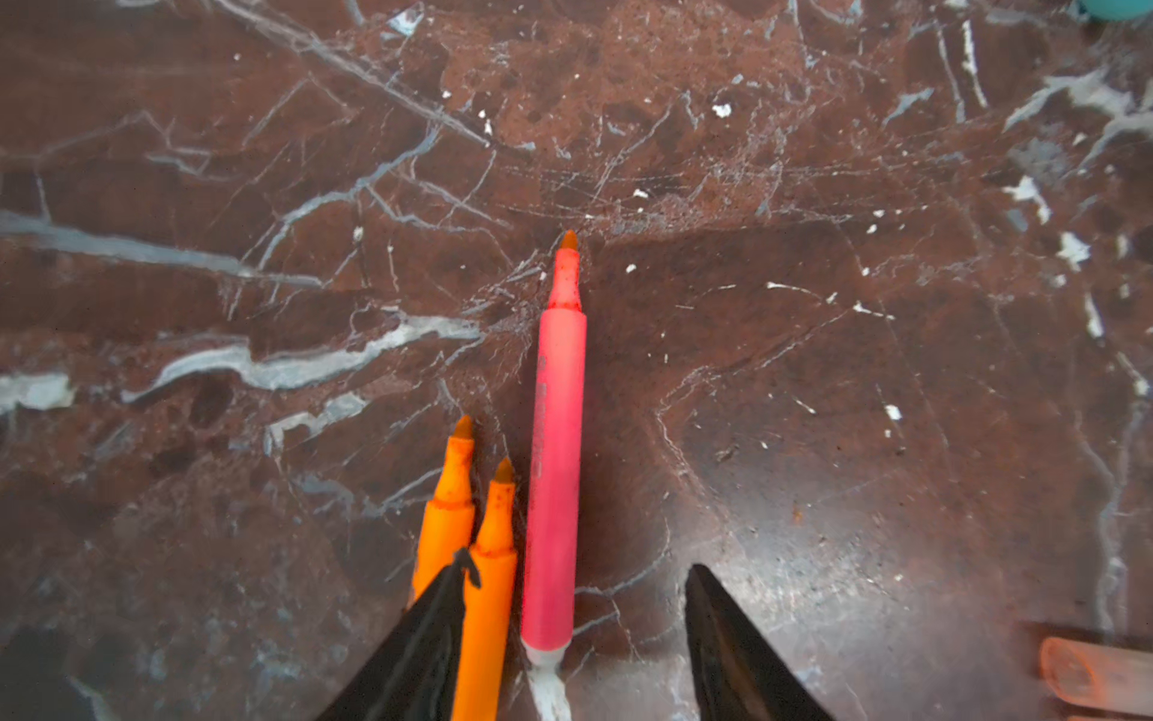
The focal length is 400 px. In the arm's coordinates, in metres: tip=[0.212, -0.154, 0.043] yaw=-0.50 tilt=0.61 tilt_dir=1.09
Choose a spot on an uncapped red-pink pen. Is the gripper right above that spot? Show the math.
Uncapped red-pink pen: pixel (554, 475)
Where the gripper would land: (572, 554)
Offset right in the picture: about -0.005 m
Offset up in the picture: about 0.022 m
Picture right, in the arm's axes = (cos(yaw), sin(yaw)) = (cos(-0.50), sin(-0.50)) = (0.878, -0.479)
Picture up, in the arm's axes = (-sin(yaw), cos(yaw)) = (0.479, 0.878)
Move = offset right * picture right + offset up * picture up = -0.005 * (0.878, -0.479) + 0.022 * (0.479, 0.878) = (0.006, 0.022) m
Goal = tip + move = (0.212, -0.154) + (0.006, 0.022) = (0.218, -0.132) m
Distance to move = sqrt(0.006^2 + 0.022^2) = 0.023 m
Lined up (within 0.02 m)? 0.023 >= 0.02, so no
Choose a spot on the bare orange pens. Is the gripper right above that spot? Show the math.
Bare orange pens: pixel (446, 518)
Where the gripper would land: (572, 554)
Offset right in the picture: about -0.038 m
Offset up in the picture: about 0.010 m
Picture right, in the arm's axes = (cos(yaw), sin(yaw)) = (cos(-0.50), sin(-0.50)) = (0.878, -0.479)
Picture up, in the arm's axes = (-sin(yaw), cos(yaw)) = (0.479, 0.878)
Move = offset right * picture right + offset up * picture up = -0.038 * (0.878, -0.479) + 0.010 * (0.479, 0.878) = (-0.029, 0.027) m
Goal = tip + move = (0.212, -0.154) + (-0.029, 0.027) = (0.183, -0.127) m
Distance to move = sqrt((-0.029)^2 + 0.027^2) = 0.040 m
Lined up (within 0.02 m)? 0.040 >= 0.02, so no
